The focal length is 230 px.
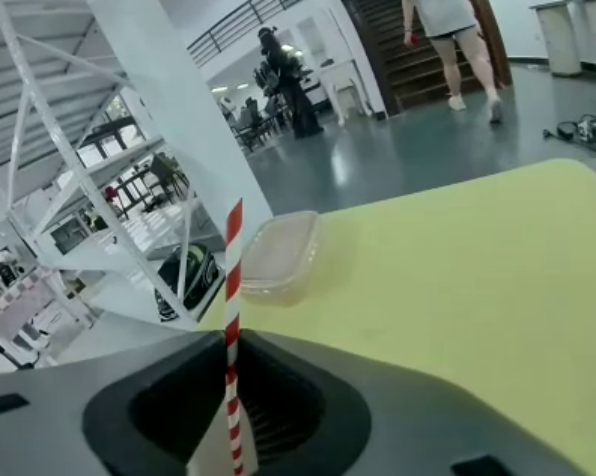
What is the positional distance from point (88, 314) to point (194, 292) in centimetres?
180.8

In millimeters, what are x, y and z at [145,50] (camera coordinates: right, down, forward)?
(-626, -846, 664)

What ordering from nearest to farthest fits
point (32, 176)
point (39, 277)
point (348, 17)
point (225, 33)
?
point (32, 176) → point (39, 277) → point (348, 17) → point (225, 33)

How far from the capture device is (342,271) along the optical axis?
0.324 metres

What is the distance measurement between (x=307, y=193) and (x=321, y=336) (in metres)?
1.421

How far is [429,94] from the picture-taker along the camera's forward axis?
226.8cm

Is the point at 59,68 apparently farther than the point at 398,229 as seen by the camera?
Yes

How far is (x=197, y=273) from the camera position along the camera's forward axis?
1.130 metres

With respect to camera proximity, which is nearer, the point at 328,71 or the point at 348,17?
the point at 348,17

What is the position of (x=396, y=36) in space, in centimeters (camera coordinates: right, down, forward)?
(163.7, -281.3, 265.9)

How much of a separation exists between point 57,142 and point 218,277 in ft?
3.490

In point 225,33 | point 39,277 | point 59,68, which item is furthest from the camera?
point 225,33

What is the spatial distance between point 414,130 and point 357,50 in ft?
4.088

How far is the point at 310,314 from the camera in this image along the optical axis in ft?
0.935

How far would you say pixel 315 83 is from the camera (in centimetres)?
508.5

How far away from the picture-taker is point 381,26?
2778 mm

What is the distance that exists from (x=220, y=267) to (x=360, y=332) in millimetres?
1223

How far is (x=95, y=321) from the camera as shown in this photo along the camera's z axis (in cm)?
158.6

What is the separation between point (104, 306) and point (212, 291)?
4.195ft

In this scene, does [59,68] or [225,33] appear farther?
[225,33]

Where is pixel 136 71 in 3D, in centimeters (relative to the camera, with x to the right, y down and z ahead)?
(-69.4, -77.2, 70.5)

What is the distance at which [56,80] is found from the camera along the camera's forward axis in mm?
444

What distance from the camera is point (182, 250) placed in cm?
101.6
